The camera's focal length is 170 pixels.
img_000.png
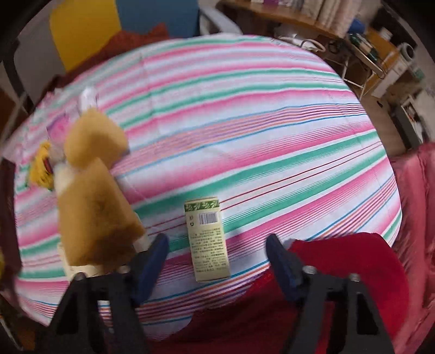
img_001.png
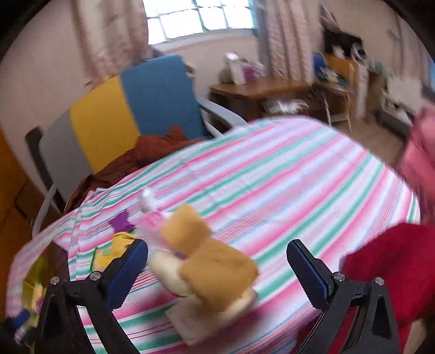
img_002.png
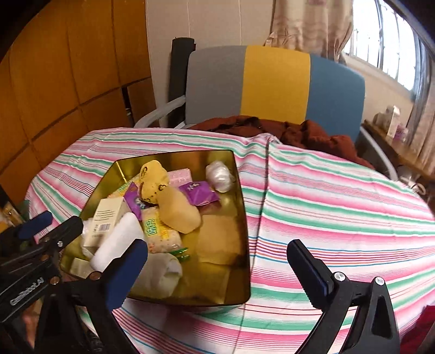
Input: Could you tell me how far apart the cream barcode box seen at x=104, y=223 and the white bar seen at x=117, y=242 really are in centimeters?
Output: 5 cm
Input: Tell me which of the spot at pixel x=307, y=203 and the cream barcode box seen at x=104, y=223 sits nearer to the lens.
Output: the cream barcode box seen at x=104, y=223
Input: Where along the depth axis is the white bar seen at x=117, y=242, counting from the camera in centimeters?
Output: 17 cm
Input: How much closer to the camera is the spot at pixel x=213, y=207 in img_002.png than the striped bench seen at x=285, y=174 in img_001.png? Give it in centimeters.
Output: 4 cm
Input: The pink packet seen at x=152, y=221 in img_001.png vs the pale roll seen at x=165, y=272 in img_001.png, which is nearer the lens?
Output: the pale roll
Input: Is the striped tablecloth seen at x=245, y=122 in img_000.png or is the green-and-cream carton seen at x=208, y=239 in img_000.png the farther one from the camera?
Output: the striped tablecloth
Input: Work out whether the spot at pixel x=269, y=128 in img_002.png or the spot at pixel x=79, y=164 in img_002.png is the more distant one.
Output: the spot at pixel x=269, y=128 in img_002.png
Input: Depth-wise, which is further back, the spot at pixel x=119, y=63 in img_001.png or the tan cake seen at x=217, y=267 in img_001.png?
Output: the spot at pixel x=119, y=63 in img_001.png
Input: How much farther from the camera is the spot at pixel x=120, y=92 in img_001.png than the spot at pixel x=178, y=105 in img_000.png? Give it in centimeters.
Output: 47 cm
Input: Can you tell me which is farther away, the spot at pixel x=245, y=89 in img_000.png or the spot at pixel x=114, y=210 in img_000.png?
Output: the spot at pixel x=245, y=89 in img_000.png
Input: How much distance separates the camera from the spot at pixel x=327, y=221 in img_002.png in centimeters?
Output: 26 cm
